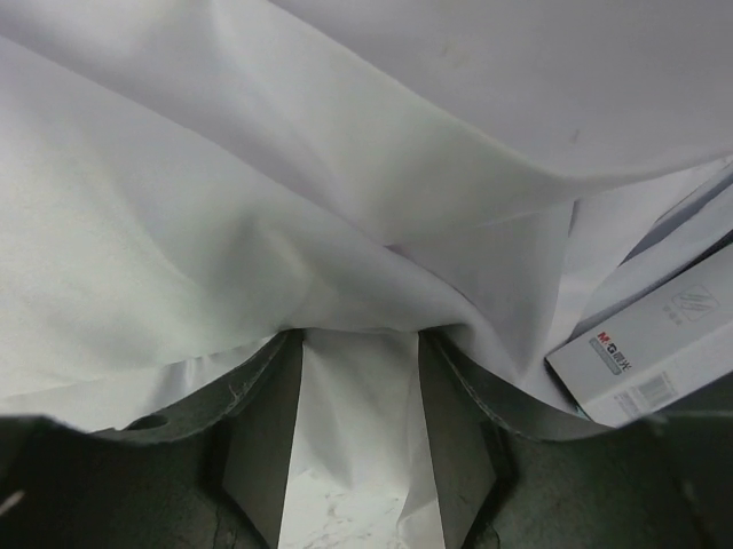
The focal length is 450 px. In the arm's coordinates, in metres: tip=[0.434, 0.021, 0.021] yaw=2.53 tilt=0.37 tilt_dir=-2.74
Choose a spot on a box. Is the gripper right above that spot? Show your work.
Box: pixel (657, 351)
Where the gripper would land: (358, 336)
Offset right in the image ≈ 0.103 m
Offset up in the image ≈ -0.008 m
Image right, in the arm's axes = (cos(yaw), sin(yaw)) = (cos(2.53), sin(2.53)) = (-0.819, 0.574)
Image up, in the arm's axes = (-sin(yaw), cos(yaw)) = (-0.574, -0.819)
Move = offset right · image right + offset up · image up = 0.103 · (-0.819, 0.574) + (-0.008) · (-0.574, -0.819) = (-0.080, 0.066) m
New position = tip + move = (0.434, 0.021) + (-0.080, 0.066) = (0.354, 0.087) m
Length of the move = √((-0.080)² + 0.066²) = 0.104 m
Lined up (within 0.02 m)? 0.104 ≥ 0.02, so no
